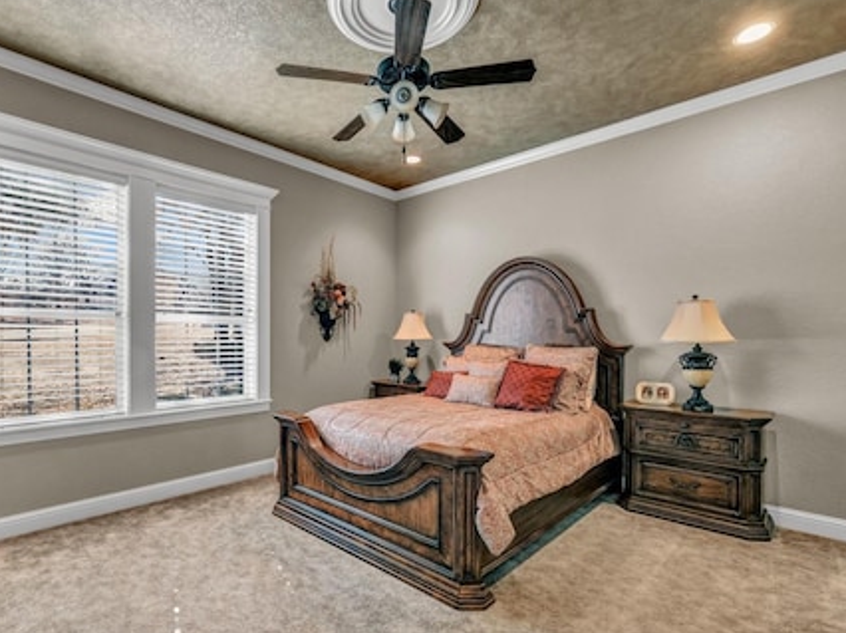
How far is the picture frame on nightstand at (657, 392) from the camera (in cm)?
351.2
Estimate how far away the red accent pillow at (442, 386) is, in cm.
411.7
